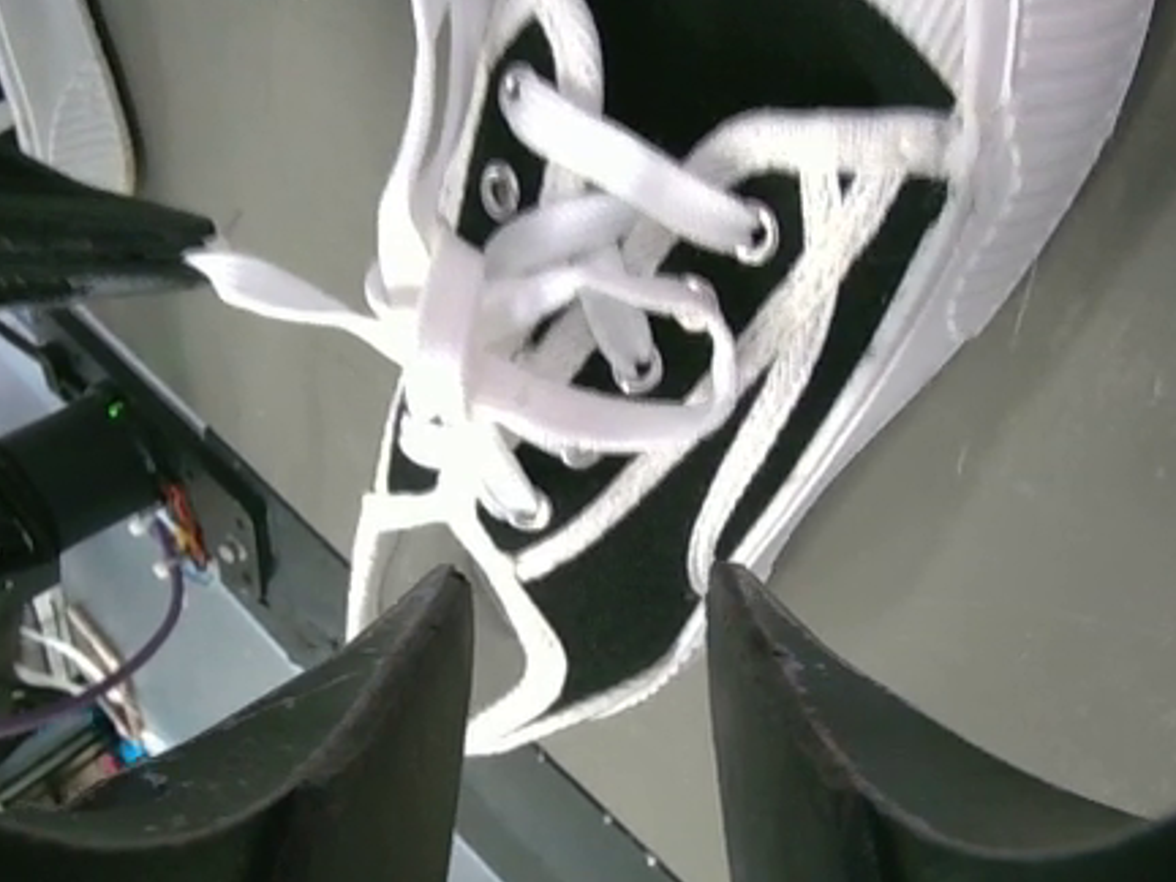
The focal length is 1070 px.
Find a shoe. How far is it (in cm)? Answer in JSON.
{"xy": [793, 36], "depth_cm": 14.5}
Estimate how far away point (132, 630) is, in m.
0.78
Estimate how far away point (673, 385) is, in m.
0.17
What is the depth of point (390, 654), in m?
0.11
